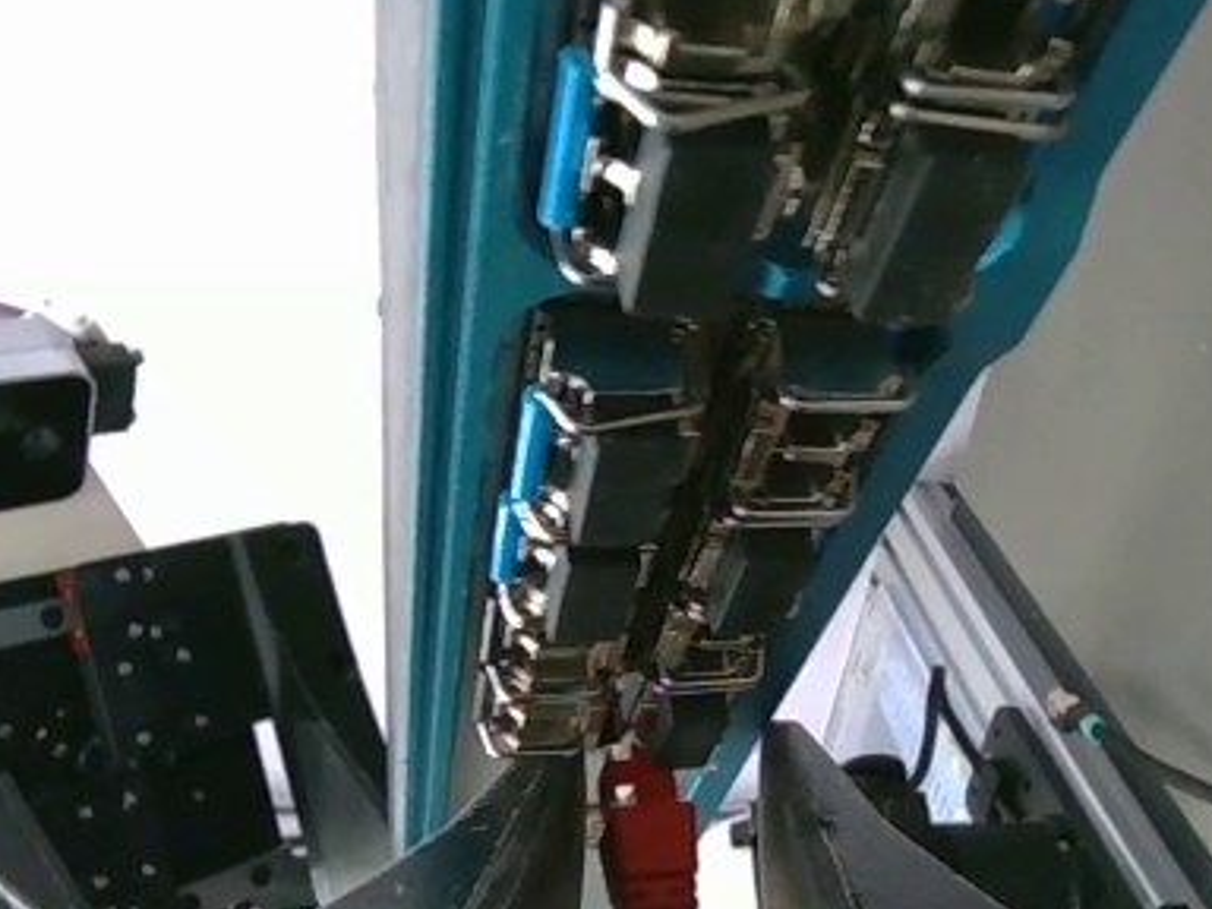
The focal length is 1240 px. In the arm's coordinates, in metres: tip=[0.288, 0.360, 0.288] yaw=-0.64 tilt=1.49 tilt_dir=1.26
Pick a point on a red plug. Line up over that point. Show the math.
Red plug: pixel (639, 866)
Going straight down, the gripper lands at: (669, 743)
Offset right in the image ≈ 0.011 m (as if seen from straight overhead; perspective puts the point's pixel left of the landing spot)
Offset up in the image ≈ -0.017 m
Image right, in the arm's axes = (cos(yaw), sin(yaw)) = (cos(-0.64), sin(-0.64)) = (0.802, -0.597)
Image up, in the arm's axes = (-sin(yaw), cos(yaw)) = (0.597, 0.802)
Move = offset right × image right + offset up × image up = 0.011 × (0.802, -0.597) + (-0.017) × (0.597, 0.802) = (-0.001, -0.020) m
New position = tip + move = (0.288, 0.360) + (-0.001, -0.020) = (0.287, 0.340) m
Distance to move = √((-0.001)² + (-0.020)²) = 0.02002 m
Lined up already (within 0.02 m)? 0.02002 ≥ 0.02, so no
